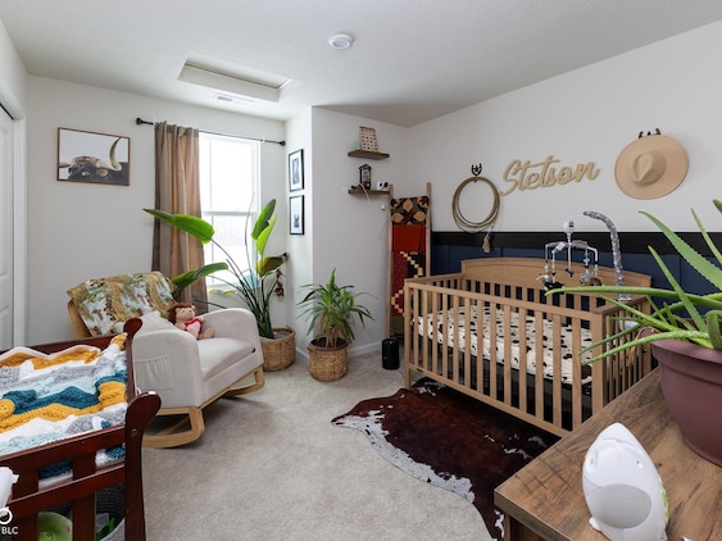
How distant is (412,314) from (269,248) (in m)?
1.70

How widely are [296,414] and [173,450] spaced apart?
2.36 feet

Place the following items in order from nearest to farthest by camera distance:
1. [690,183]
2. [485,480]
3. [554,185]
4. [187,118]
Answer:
[485,480] < [690,183] < [554,185] < [187,118]

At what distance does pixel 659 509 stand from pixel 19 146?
140 inches

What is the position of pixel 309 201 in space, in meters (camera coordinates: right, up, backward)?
(-0.46, 0.62, -3.31)

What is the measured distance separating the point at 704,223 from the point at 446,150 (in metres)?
2.01

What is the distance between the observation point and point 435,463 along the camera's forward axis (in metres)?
1.87

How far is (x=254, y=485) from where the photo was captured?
5.73 ft

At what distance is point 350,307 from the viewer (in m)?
3.10

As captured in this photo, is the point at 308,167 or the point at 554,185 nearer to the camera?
the point at 554,185

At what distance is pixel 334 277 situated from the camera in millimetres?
3161

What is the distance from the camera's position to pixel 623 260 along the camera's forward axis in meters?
2.30

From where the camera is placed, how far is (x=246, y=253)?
359 centimetres

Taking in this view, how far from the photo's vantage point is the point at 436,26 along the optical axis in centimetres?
201

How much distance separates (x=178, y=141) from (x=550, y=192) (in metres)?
3.01

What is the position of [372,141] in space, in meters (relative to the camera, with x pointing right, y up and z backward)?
(0.12, 1.25, -3.56)

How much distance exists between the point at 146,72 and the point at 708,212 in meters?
3.63

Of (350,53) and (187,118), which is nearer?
(350,53)

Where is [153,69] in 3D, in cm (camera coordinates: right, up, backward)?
(-143, 139, -257)

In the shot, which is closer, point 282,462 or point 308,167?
point 282,462

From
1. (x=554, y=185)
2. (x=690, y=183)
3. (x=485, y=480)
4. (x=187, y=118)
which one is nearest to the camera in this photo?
(x=485, y=480)

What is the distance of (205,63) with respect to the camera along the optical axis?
2.67 metres

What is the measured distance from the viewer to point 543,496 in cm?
56
